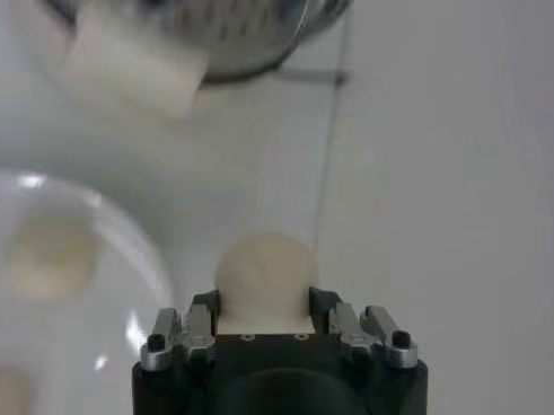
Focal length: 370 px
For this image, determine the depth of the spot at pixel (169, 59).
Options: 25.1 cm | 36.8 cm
25.1 cm
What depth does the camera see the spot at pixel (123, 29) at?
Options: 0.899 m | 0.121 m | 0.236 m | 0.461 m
0.236 m
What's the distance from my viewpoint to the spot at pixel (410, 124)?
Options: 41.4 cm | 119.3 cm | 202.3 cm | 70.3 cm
70.3 cm
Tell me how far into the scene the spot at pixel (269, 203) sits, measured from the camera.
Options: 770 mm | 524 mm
524 mm
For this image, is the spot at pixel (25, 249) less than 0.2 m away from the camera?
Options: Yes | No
No
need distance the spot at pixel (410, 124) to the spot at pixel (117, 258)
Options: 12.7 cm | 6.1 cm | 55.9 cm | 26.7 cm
55.9 cm
